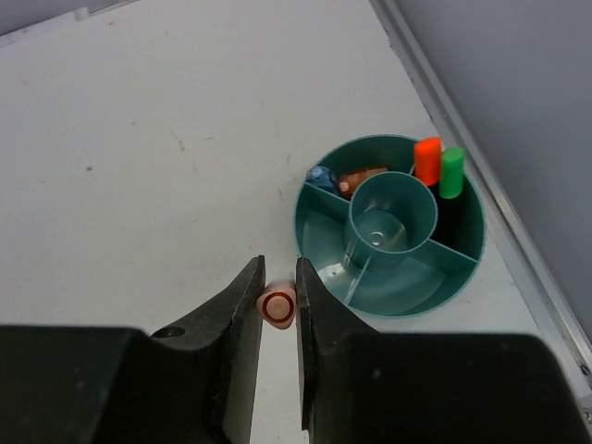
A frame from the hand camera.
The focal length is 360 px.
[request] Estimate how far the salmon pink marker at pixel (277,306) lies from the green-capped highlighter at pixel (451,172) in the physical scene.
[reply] approximately 0.207m
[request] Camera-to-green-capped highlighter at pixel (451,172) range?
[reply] approximately 0.267m
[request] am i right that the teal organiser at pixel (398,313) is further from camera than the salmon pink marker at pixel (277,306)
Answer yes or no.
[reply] yes
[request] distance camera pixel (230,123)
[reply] approximately 0.423m
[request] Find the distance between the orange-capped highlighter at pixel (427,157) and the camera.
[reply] approximately 0.276m
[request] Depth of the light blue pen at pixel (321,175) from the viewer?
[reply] approximately 0.281m
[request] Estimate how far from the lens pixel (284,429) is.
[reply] approximately 0.337m
